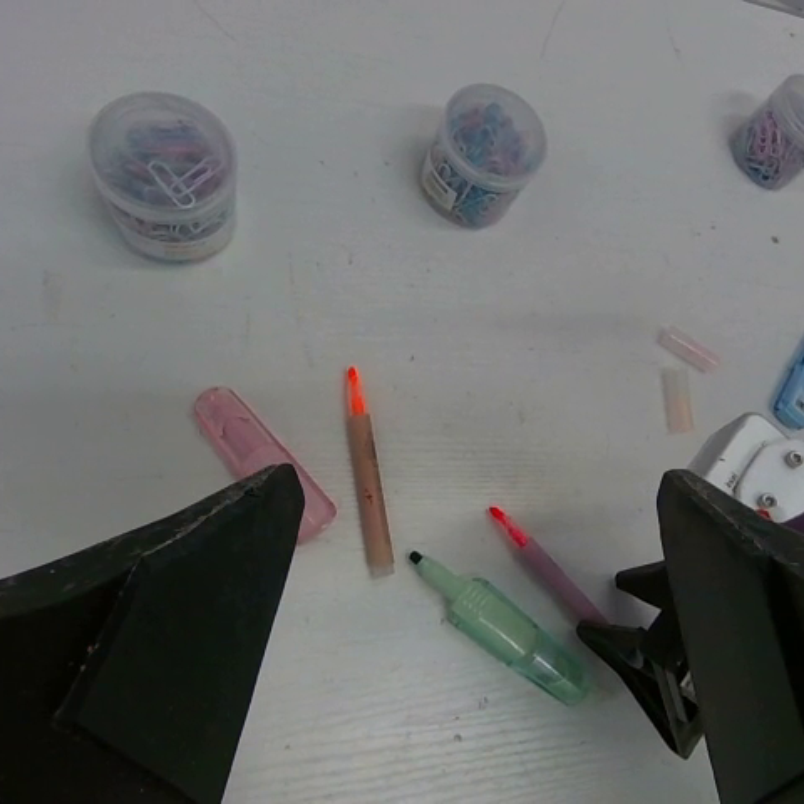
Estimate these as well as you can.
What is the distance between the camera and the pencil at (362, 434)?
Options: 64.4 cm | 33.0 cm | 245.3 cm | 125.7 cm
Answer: 33.0 cm
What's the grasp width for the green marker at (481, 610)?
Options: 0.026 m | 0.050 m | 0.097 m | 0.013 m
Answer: 0.026 m
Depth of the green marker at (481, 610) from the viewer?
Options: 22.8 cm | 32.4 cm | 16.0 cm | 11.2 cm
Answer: 32.4 cm
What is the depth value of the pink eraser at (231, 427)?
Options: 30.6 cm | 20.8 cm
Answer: 30.6 cm
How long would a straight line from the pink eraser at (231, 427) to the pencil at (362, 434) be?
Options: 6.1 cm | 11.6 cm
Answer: 6.1 cm
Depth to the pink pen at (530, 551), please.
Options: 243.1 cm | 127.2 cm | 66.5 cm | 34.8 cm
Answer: 34.8 cm
